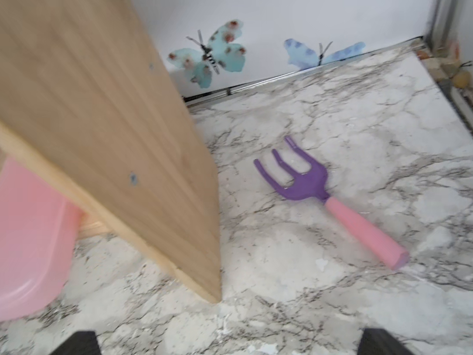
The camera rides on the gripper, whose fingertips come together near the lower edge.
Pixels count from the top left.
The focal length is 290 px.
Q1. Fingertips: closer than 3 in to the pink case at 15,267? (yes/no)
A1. No

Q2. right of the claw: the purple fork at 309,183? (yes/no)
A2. Yes

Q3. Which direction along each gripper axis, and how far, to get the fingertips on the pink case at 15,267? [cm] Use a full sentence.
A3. In the end effector's own frame, reaching the pink case at 15,267 takes a move of 12.5 cm to the left, 3.4 cm down and 7.3 cm forward.

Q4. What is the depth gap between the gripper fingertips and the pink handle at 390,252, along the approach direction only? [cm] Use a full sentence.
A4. Along the tool axis, the pink handle at 390,252 sits beyond the tool tip by 18.7 cm.

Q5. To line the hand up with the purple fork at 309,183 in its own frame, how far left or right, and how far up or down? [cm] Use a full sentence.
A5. Aligning the claw with the purple fork at 309,183 in the gripper frame takes 12.0 cm to the right and 9.2 cm down.

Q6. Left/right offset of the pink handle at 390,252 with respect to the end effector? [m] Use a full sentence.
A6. Lining my fingers up with the pink handle at 390,252 takes a sideways move of 0.179 m to the right.

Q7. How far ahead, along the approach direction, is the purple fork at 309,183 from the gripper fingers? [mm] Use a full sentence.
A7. For the fingertips to be even with the purple fork at 309,183, the arm must advance 297 mm.

